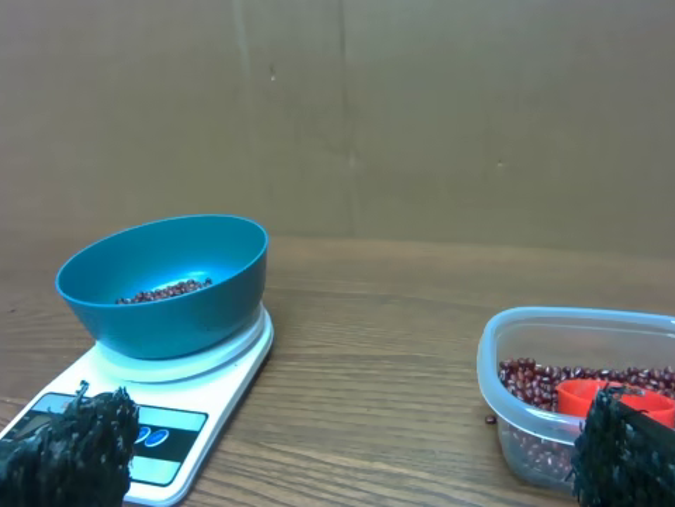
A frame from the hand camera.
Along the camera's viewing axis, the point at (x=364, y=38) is 542 mm out.
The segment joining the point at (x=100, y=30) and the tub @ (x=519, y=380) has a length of 686 mm.
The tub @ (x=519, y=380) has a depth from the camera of 317 mm.
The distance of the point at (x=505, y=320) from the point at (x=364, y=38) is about 387 mm.
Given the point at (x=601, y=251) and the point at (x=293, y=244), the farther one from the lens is the point at (x=293, y=244).
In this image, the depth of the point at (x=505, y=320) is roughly 319 mm.
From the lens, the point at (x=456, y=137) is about 559 mm away.
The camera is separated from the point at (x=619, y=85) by 482 mm.
